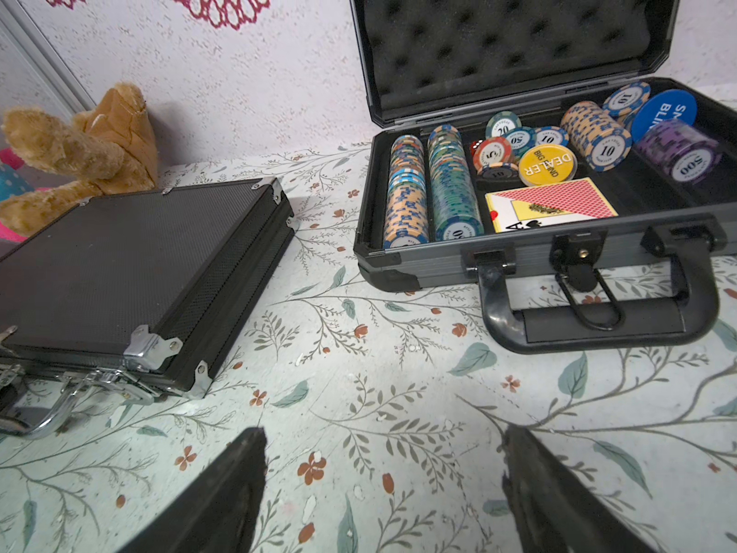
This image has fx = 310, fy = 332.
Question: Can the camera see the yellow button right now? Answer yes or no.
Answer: Yes

